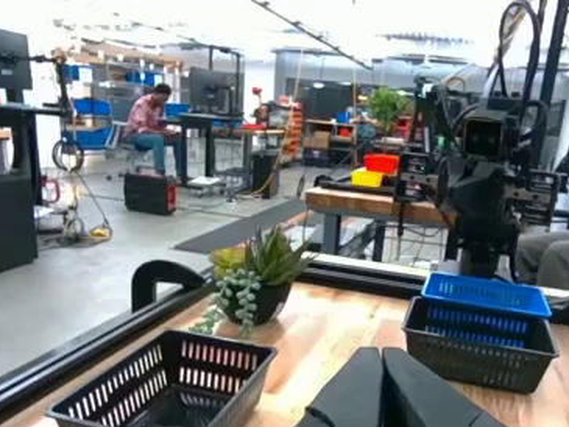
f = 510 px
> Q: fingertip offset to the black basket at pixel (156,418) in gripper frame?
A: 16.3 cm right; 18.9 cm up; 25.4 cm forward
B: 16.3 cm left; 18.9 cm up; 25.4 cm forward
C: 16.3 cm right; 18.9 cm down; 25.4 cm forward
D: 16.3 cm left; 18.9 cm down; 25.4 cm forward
D
